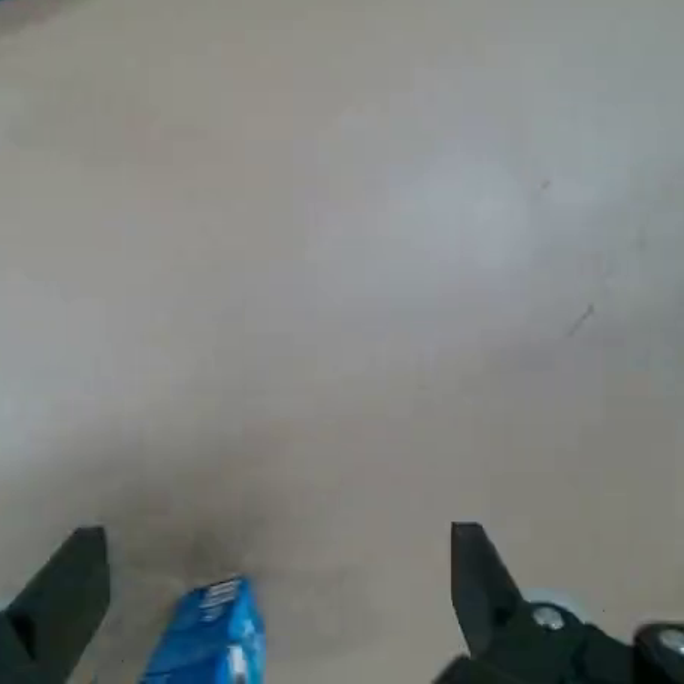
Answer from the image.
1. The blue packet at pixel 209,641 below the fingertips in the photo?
yes
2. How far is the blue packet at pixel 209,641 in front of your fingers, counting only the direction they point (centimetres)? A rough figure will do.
20
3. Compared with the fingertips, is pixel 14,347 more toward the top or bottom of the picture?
top
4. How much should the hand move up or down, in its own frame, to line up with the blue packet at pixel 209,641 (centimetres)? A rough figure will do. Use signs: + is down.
18
